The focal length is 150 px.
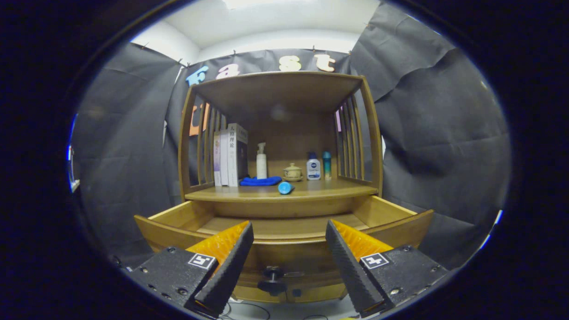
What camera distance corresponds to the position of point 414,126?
55.2cm

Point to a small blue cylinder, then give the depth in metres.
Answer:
[285,188], 0.370 metres

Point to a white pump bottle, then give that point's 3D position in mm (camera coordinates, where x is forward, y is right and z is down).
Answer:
(262, 160), at (650, -98, 3)

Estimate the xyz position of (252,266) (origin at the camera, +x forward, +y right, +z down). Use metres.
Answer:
(0.145, -0.045, 0.162)

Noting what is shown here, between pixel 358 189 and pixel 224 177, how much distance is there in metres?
0.46

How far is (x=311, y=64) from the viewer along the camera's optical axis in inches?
41.73

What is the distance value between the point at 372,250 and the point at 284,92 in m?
0.54

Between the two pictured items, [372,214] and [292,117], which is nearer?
[372,214]

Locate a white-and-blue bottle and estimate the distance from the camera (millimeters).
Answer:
[313, 167], 657 millimeters

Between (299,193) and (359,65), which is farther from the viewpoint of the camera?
(359,65)

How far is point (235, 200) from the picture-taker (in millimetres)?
339

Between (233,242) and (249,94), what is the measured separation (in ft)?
1.71

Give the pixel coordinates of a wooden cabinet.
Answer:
(278, 148)

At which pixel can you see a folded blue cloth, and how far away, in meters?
(260, 181), 0.549 meters

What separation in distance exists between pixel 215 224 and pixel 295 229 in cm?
24.9

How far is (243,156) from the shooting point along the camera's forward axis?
630mm

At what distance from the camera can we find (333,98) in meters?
0.52

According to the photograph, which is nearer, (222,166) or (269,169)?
(222,166)

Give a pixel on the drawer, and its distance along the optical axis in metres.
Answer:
(288,225), 0.405 metres

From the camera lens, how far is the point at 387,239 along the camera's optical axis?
0.447 feet

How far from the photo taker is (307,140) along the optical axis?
0.70 meters

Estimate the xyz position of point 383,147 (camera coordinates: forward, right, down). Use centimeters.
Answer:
(93.7, 74.0, -11.3)

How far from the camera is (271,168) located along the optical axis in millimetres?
694
